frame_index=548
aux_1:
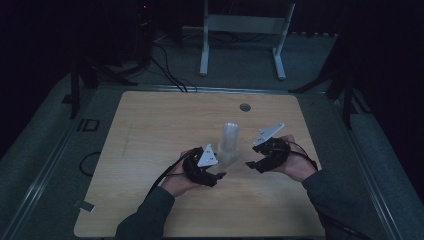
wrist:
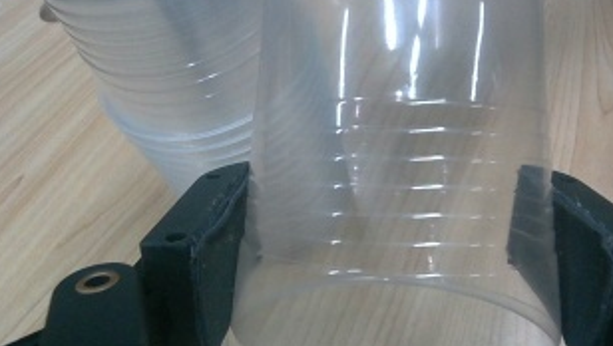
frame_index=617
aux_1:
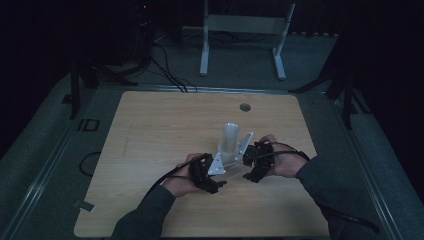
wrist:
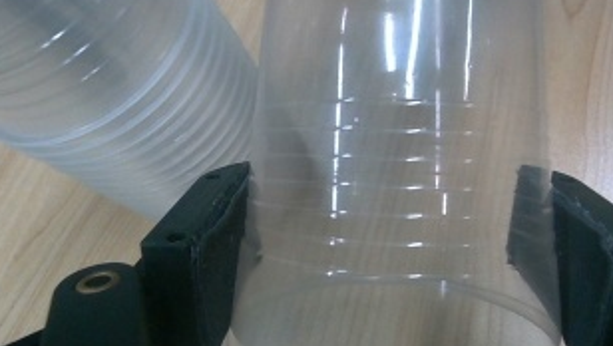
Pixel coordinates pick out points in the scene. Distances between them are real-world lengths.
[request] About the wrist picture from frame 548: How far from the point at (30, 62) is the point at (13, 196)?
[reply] 4.8 in.
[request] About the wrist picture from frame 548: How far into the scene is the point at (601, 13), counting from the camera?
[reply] 9.5 in.
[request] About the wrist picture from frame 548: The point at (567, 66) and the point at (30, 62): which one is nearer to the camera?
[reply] The point at (567, 66).
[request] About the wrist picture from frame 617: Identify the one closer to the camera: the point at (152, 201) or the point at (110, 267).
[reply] The point at (110, 267).
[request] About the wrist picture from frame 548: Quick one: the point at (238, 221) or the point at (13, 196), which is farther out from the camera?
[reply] The point at (13, 196).
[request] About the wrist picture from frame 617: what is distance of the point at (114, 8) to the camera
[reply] 3.9 in.
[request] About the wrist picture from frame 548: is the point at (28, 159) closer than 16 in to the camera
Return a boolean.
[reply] True
